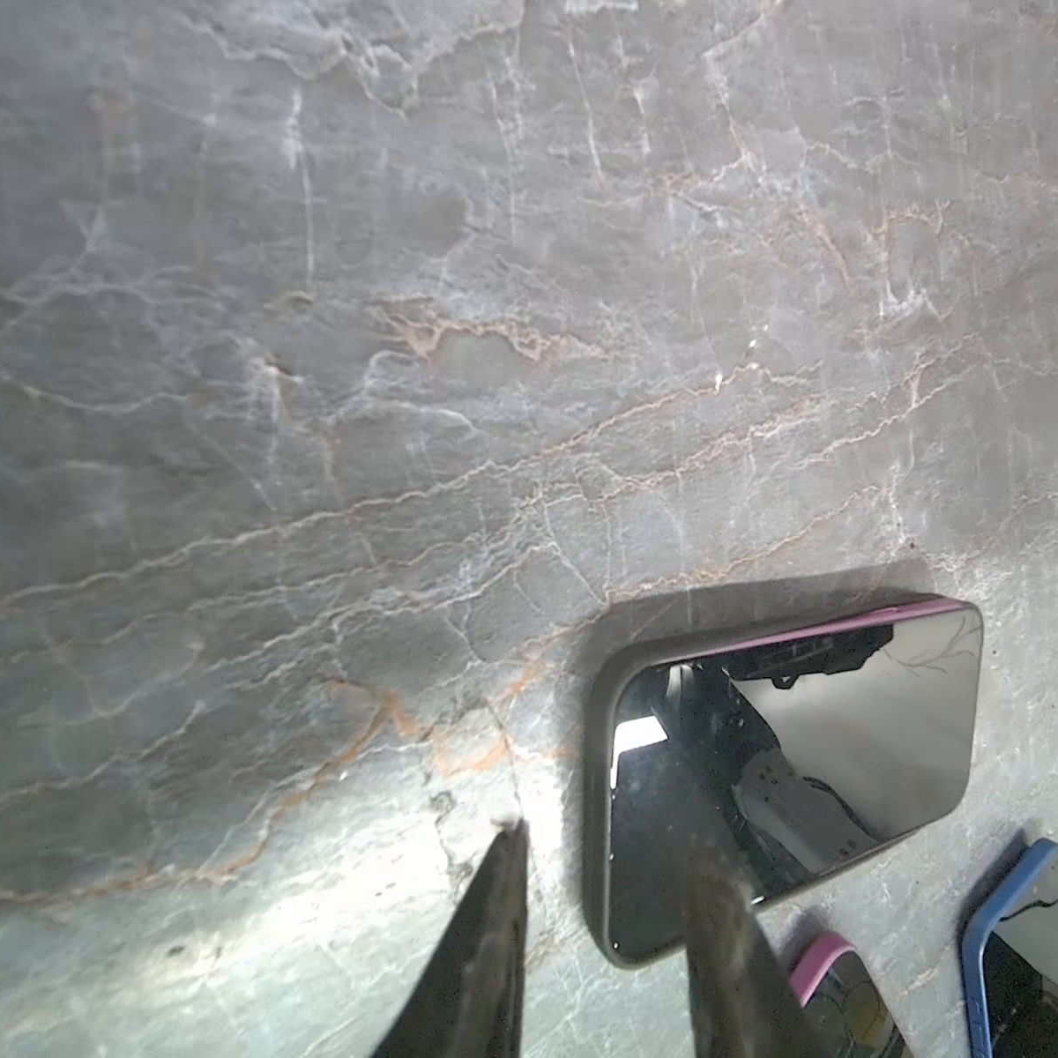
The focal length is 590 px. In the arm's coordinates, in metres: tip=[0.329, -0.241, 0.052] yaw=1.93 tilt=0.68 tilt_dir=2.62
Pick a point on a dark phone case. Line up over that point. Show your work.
Dark phone case: at (696, 644)
Spot straight below the gripper: (496, 758)
Gap right in the image ≈ 0.051 m
Gap up in the image ≈ 0.019 m
Image right, in the arm's axes = (cos(yaw), sin(yaw)) = (cos(1.93), sin(1.93)) = (-0.352, 0.936)
Image up, in the arm's axes = (-sin(yaw), cos(yaw)) = (-0.936, -0.352)
Move = gap right × image right + gap up × image up = 0.051 × (-0.352, 0.936) + 0.019 × (-0.936, -0.352) = (-0.036, 0.041) m
New position = tip + move = (0.329, -0.241) + (-0.036, 0.041) = (0.293, -0.200) m
Distance to move = √((-0.036)² + 0.041²) = 0.055 m
Already lined up (within 0.02 m)? 0.055 ≥ 0.02, so no
